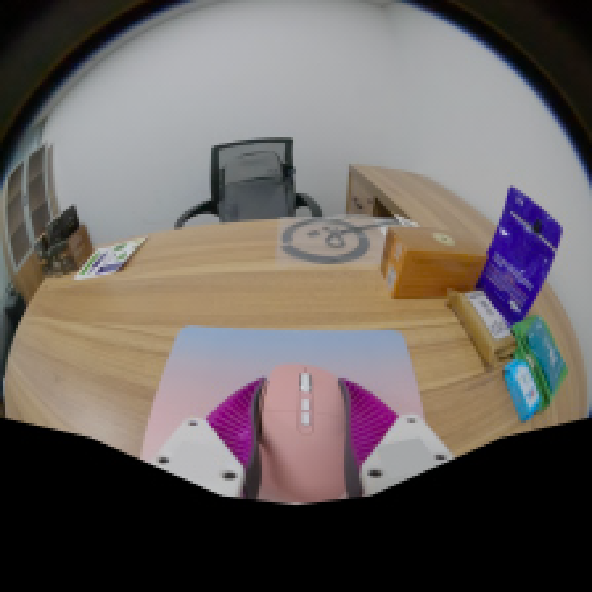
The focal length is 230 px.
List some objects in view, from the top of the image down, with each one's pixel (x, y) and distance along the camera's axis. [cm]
black office chair: [249, 178], 91.9 cm
brown wooden box: [418, 262], 25.5 cm
pink blue mouse pad: [207, 363], 22.0 cm

